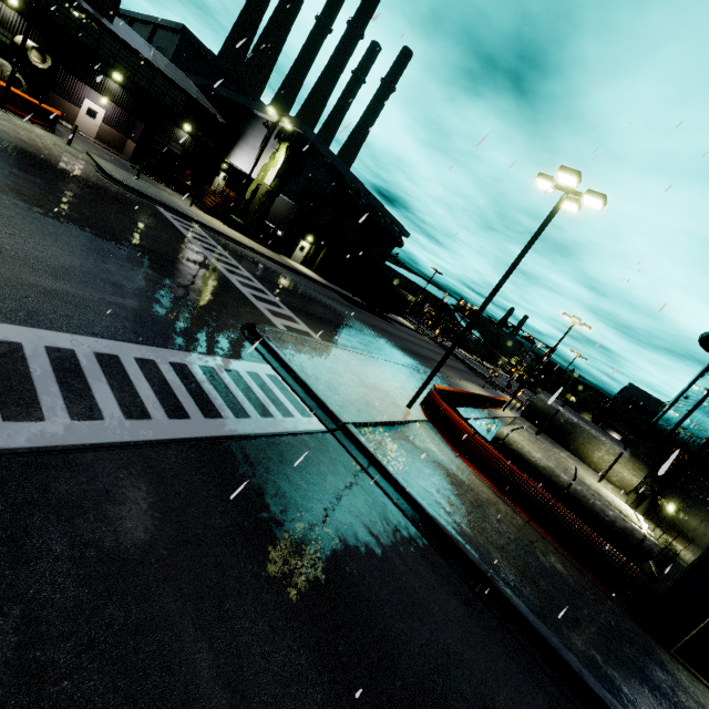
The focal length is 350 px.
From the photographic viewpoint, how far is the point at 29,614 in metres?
3.02

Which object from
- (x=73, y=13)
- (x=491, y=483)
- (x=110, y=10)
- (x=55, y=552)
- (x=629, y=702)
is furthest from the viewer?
(x=110, y=10)

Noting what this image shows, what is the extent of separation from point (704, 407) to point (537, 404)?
35.0 feet

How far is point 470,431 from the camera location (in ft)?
42.9

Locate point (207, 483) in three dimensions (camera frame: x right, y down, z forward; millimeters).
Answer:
(-2227, 1958, 5379)

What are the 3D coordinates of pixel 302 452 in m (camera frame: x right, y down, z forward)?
(-1.11, 2.11, 7.64)

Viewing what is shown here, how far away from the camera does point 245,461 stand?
6.31 m

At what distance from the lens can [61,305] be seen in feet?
23.4

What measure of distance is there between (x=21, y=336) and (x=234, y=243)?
22.8m

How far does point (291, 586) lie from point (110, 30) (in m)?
38.4

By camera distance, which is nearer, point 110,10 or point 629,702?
point 629,702

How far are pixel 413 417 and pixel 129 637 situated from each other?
1147 centimetres

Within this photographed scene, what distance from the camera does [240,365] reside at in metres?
9.56

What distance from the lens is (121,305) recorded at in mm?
8562

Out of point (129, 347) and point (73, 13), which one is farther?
point (73, 13)

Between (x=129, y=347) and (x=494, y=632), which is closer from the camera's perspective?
(x=494, y=632)

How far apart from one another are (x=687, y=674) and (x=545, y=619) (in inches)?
186

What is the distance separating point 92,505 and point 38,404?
1.82 metres

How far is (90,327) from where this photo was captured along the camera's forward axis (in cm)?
706

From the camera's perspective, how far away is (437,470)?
11297mm

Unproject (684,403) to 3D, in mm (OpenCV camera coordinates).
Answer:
(23547, 3522, 25328)

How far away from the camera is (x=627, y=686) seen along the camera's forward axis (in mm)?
7547

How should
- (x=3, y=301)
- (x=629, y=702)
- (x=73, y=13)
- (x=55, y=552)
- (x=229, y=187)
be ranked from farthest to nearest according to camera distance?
(x=229, y=187), (x=73, y=13), (x=629, y=702), (x=3, y=301), (x=55, y=552)
